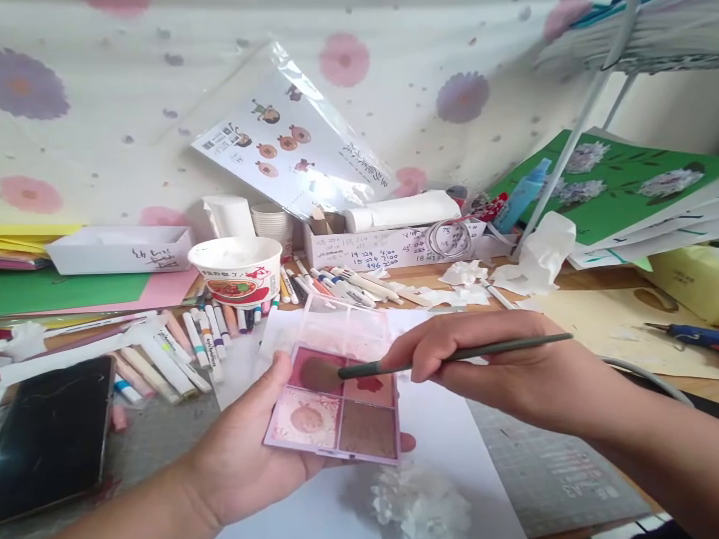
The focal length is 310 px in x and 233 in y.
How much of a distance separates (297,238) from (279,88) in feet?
0.995

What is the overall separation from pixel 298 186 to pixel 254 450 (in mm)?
503

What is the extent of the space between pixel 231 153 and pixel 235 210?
0.113 meters

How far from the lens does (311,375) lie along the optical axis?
8.77 inches

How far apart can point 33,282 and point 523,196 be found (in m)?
0.785

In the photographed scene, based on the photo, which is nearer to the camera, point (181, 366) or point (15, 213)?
point (181, 366)

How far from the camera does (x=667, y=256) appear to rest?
1.702 feet

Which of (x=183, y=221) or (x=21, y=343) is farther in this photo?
(x=183, y=221)

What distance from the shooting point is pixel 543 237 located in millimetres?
492

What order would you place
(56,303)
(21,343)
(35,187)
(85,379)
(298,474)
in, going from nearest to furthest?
1. (298,474)
2. (85,379)
3. (21,343)
4. (56,303)
5. (35,187)

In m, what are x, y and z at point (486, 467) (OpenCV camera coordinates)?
(0.101, 0.210, 0.240)

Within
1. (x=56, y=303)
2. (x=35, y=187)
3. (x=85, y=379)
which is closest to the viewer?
(x=85, y=379)

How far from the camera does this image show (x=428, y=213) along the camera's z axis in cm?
51.4

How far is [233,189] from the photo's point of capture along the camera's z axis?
54.5 centimetres

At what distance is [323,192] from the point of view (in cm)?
57.3

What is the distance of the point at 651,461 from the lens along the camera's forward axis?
131mm

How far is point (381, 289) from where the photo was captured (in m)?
0.470

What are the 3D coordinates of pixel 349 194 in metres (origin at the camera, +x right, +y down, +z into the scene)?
(-0.020, -0.187, 0.596)

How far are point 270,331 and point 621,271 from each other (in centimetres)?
64.0

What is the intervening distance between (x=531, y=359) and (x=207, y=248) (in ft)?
1.429

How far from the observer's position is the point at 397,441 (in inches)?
8.12

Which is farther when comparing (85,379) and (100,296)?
(100,296)

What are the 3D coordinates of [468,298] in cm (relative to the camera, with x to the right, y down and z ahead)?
(16.6, 6.0, 48.0)
